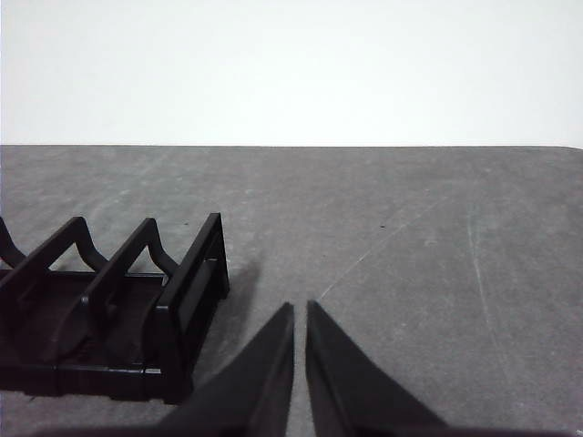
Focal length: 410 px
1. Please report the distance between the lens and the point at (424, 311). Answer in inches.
Depth: 13.2 in.
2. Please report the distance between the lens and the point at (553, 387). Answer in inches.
Depth: 10.6 in.
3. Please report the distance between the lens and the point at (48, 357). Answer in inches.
Depth: 10.5 in.
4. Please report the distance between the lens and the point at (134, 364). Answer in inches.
Depth: 10.3 in.
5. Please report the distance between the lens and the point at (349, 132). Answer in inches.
Depth: 28.5 in.
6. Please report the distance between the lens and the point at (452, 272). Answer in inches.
Depth: 15.1 in.
